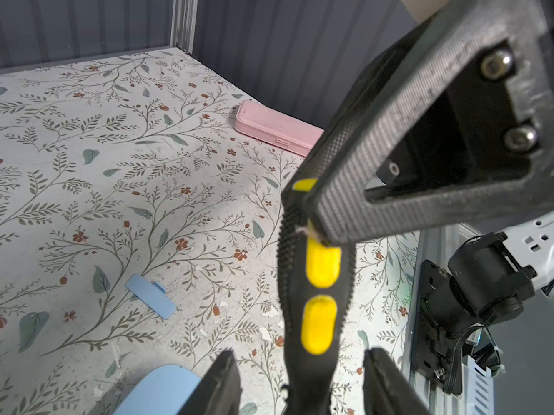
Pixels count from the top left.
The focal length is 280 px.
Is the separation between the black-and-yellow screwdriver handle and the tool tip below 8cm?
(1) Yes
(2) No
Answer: (1) Yes
